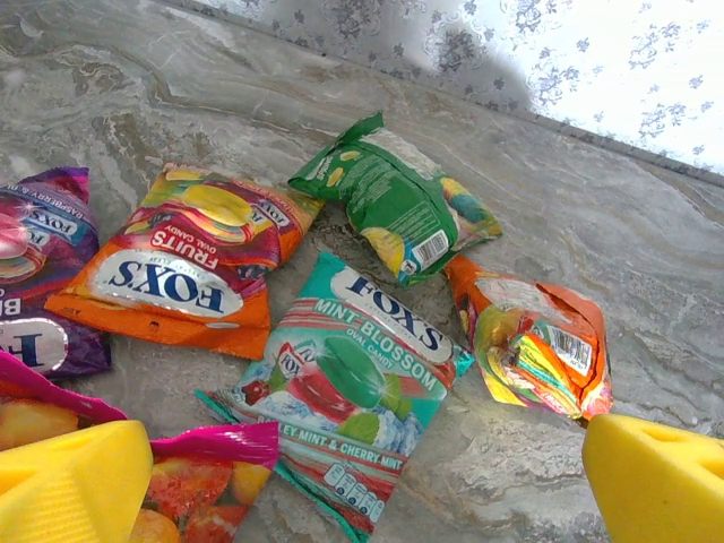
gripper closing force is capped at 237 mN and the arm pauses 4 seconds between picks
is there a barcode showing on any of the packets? yes, there is
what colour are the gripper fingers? yellow
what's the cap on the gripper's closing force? the closing force is capped at 237 mN.
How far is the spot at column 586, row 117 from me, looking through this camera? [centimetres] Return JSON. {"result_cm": 48.4}
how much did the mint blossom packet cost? can't tell from the photo
